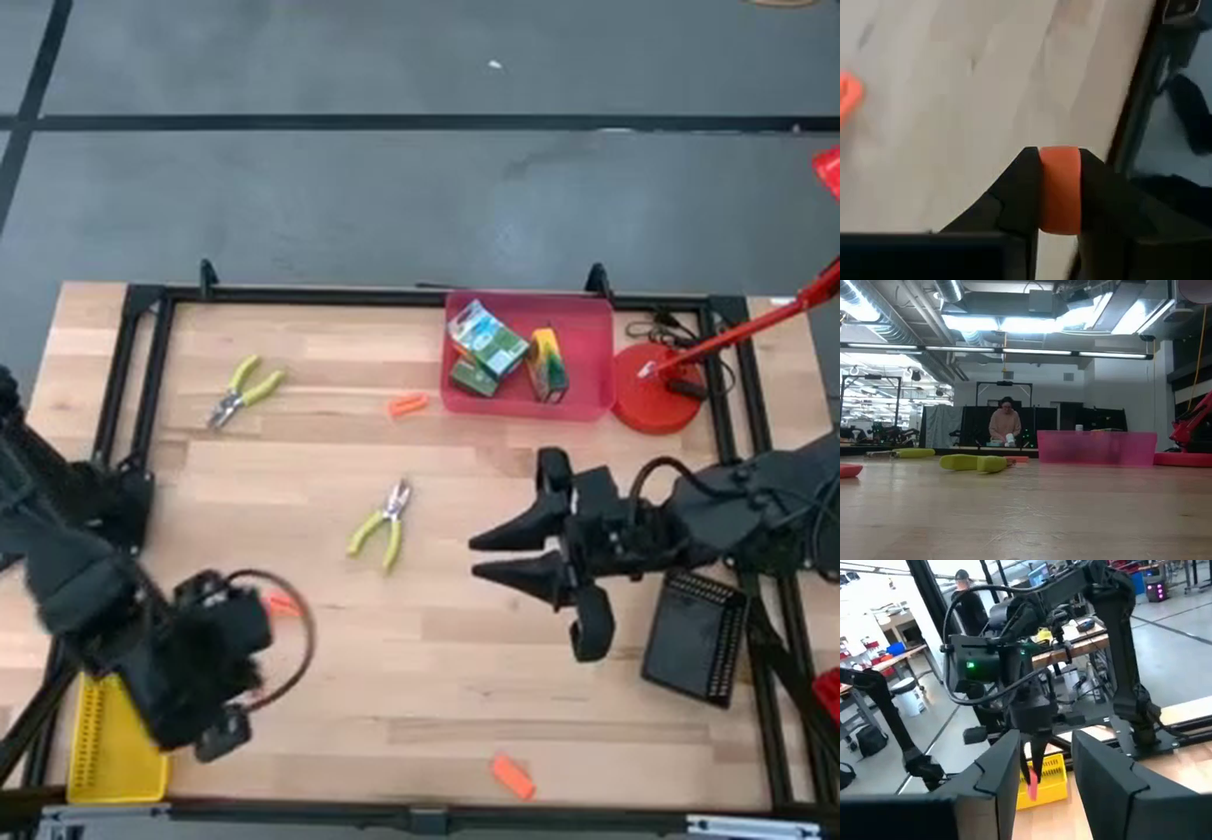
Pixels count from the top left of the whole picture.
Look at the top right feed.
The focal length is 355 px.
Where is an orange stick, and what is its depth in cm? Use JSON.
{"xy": [1060, 188], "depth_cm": 8.7}
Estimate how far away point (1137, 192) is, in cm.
7.5
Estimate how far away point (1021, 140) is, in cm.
31.0
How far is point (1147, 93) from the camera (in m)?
0.34
